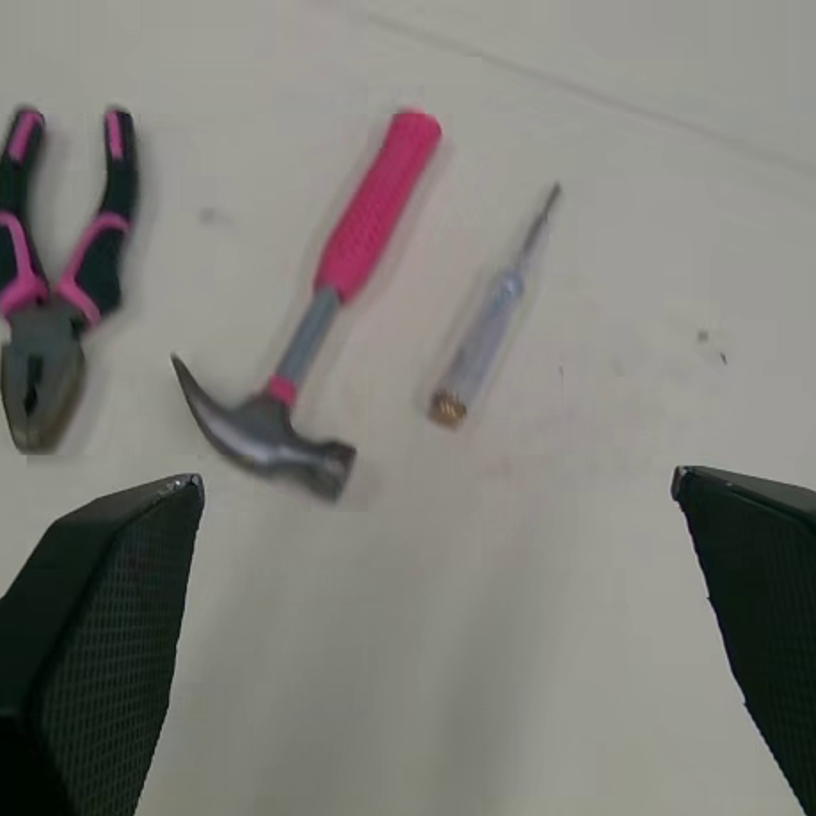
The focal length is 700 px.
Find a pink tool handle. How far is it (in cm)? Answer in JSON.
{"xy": [358, 240], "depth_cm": 27.4}
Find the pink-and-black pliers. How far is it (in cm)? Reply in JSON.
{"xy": [50, 319], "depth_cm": 25.0}
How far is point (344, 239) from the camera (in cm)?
27.4
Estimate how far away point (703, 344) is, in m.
0.280
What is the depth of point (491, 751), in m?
0.209
